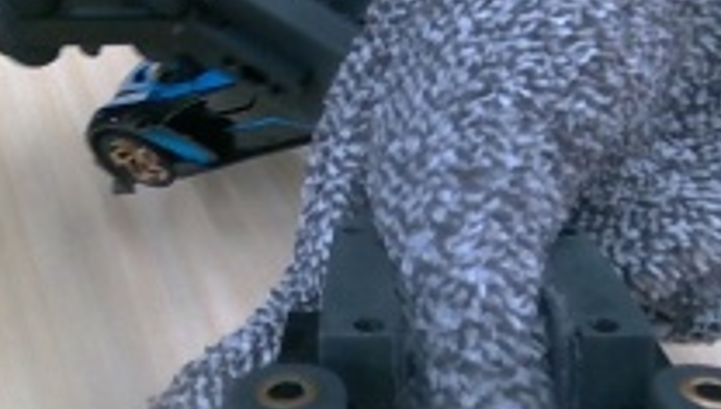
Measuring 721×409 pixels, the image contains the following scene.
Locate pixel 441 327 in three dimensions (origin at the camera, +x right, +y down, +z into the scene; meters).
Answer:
(0.009, 0.014, 0.086)

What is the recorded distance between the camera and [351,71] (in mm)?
117

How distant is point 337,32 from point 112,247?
145 millimetres

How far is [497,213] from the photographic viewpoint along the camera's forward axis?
89 mm

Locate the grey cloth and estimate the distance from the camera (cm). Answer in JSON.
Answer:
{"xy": [625, 91], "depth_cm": 9.4}

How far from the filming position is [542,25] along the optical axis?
0.093 metres

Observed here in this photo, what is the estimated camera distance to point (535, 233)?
0.089 m

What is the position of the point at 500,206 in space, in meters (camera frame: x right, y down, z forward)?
(0.017, 0.000, 0.089)

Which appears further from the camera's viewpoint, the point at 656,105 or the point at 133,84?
the point at 133,84

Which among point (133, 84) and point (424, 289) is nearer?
point (424, 289)

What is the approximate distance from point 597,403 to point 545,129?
33 millimetres

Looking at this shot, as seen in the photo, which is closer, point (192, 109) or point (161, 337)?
point (192, 109)

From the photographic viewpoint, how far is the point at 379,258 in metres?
0.092

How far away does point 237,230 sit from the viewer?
0.244 meters

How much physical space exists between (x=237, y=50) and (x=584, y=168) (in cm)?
7.0

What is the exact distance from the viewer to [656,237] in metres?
0.106

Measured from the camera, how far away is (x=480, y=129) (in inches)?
3.60

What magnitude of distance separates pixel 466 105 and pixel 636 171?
0.035 m
